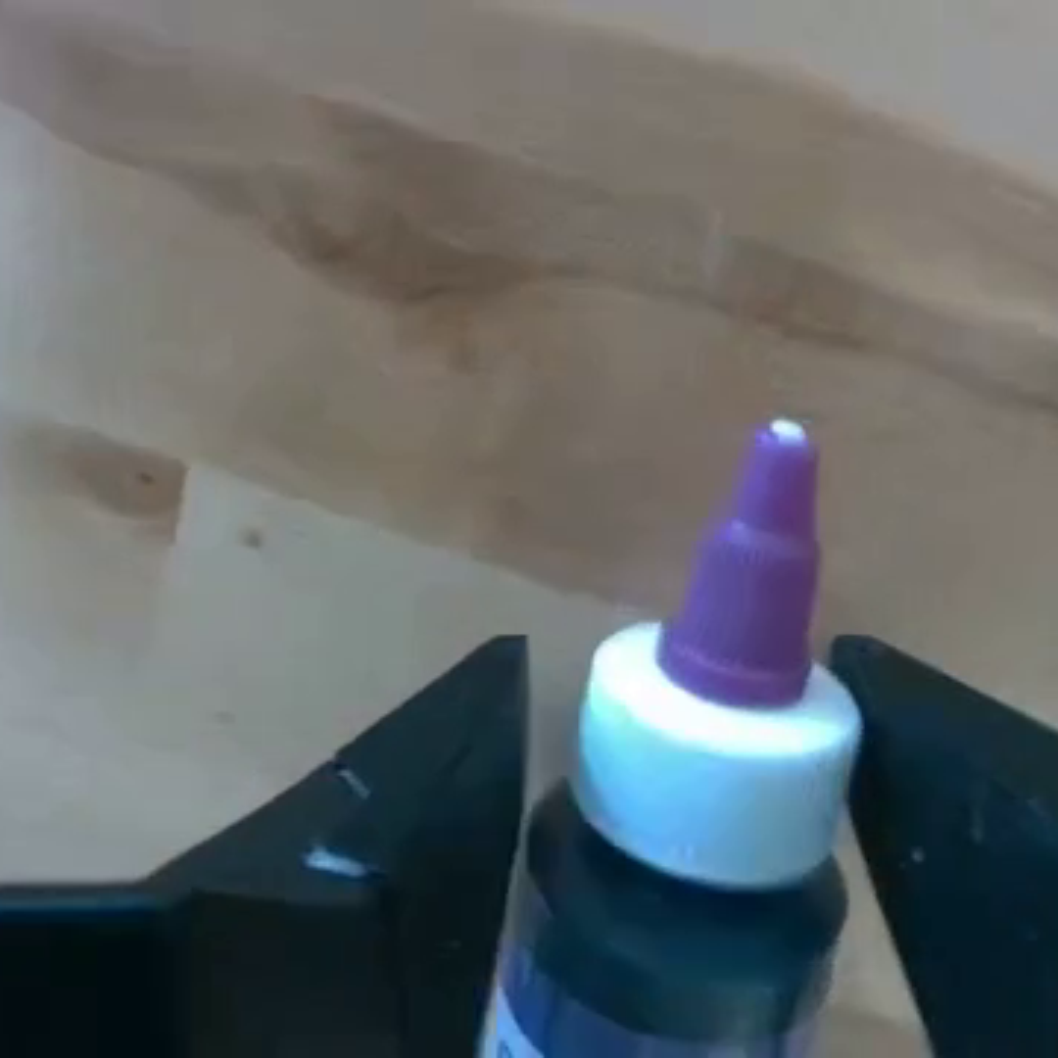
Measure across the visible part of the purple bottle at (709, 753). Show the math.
True size ≈ 2.5 cm
Endpoints: (580, 727), (848, 781)
Size in pixels = √((848 − 580)² + (781 − 727)²) = 273 px
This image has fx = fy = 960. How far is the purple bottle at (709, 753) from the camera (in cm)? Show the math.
Depth = focal length × true size / size in pixels = 960 × 2.5 / 273 = 8.8 cm
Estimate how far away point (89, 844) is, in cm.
12.9
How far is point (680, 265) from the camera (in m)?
0.10
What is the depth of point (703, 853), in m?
0.09
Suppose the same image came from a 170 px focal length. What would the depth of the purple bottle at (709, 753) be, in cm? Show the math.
Depth = focal length × true size / size in pixels = 170 × 2.5 / 273 = 1.6 cm
